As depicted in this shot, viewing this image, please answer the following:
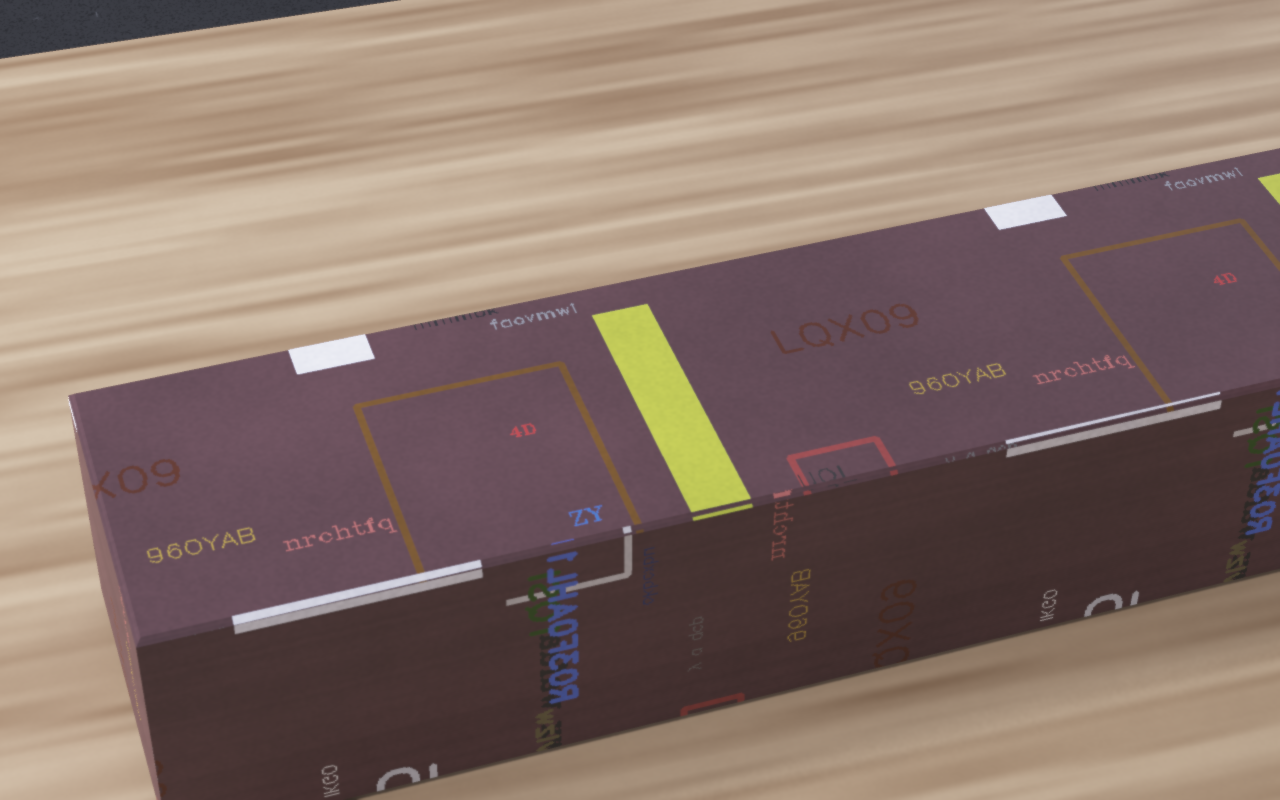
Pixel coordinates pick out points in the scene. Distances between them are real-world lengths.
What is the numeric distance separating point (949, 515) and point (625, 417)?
0.147 ft

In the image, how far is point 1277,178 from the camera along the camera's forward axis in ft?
1.299

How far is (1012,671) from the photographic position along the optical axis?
1.226 feet

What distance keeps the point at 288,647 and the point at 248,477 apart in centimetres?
2.5

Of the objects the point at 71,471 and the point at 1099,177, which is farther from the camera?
the point at 1099,177

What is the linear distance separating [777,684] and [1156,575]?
57 mm

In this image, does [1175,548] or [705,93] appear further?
[705,93]

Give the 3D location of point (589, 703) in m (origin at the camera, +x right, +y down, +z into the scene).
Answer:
(-0.007, 0.040, 0.358)

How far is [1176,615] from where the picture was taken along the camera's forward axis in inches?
15.04

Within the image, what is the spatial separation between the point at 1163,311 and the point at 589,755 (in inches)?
3.92

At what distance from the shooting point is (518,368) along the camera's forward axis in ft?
1.189

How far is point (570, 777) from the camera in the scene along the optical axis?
359 mm

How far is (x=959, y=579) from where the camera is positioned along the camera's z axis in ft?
1.202

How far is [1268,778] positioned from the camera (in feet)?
1.180

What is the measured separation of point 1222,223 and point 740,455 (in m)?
0.086

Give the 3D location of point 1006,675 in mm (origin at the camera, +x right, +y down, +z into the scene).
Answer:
(51, 38, 373)

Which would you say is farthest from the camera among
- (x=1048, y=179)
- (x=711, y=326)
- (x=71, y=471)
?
(x=1048, y=179)

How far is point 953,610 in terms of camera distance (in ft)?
1.215

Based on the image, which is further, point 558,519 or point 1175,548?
point 1175,548

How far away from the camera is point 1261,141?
46.8 cm

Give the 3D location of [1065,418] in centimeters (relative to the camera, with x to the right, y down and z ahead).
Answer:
(5.6, 0.2, 35.6)

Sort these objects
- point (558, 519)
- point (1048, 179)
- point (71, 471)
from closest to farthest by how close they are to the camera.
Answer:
point (558, 519), point (71, 471), point (1048, 179)
